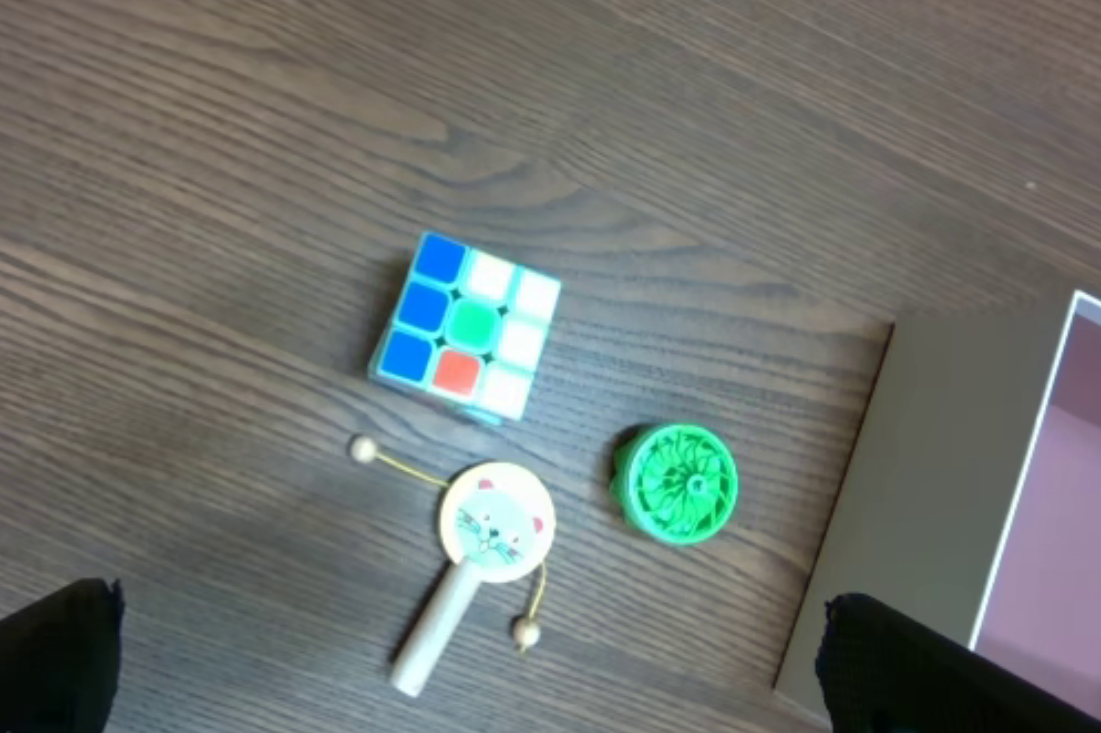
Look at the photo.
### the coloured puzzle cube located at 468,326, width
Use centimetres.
about 5.5 cm

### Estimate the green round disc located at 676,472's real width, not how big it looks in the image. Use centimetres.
about 5.5 cm

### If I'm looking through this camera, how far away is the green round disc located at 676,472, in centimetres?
about 30.9 cm

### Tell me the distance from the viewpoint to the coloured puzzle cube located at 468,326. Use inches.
about 10.4 in

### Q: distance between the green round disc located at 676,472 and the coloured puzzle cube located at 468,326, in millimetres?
about 117 mm

